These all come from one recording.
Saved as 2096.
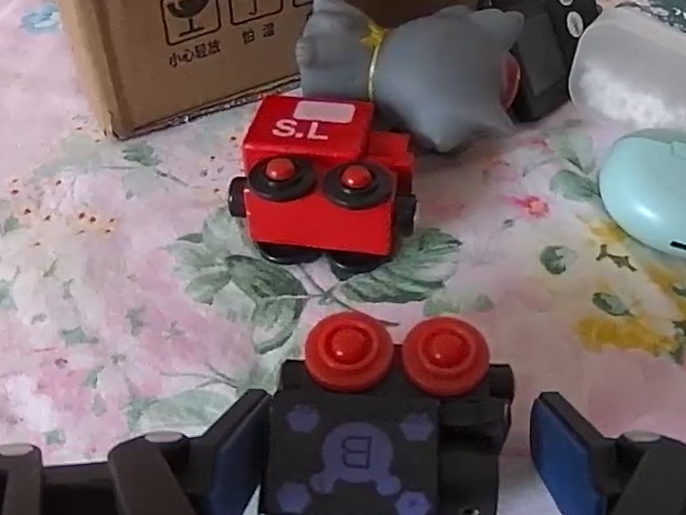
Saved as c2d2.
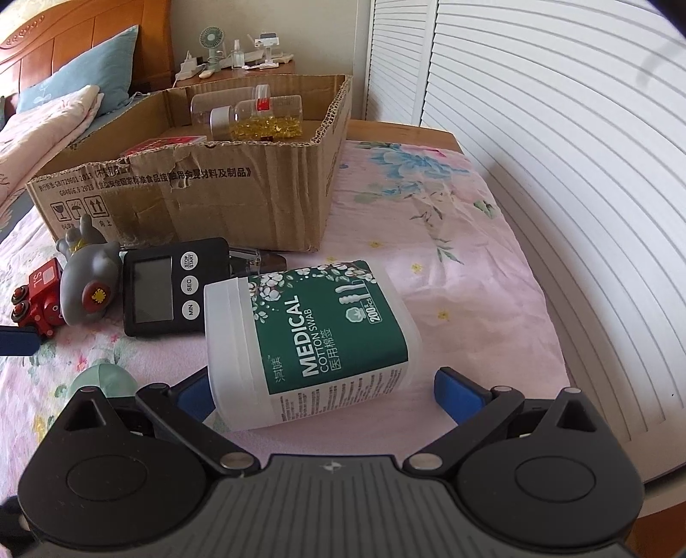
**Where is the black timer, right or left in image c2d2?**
left

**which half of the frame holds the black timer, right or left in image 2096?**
right

